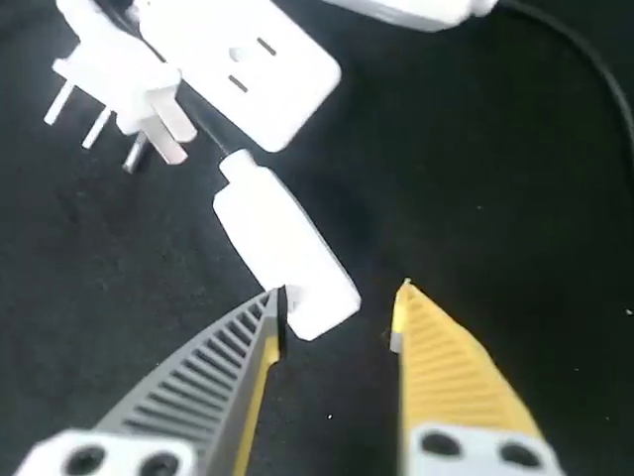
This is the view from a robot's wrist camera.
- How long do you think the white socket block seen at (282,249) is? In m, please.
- 0.056m
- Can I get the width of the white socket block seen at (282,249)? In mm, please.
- 23mm
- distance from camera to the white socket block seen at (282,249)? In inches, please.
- 4.8in
